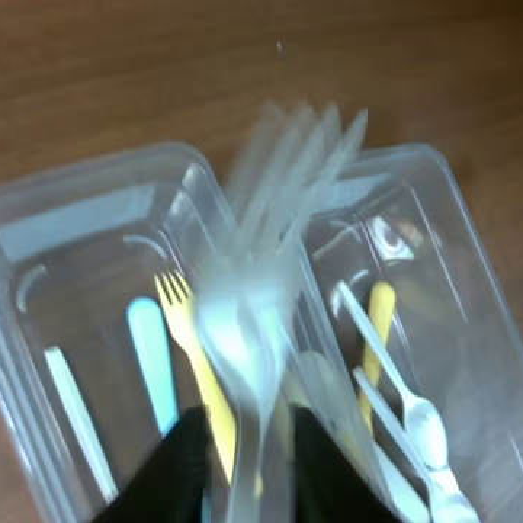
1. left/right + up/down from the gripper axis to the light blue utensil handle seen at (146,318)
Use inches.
left: 2.8 inches / down: 3.9 inches
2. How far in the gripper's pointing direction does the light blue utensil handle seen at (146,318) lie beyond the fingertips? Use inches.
around 7.7 inches
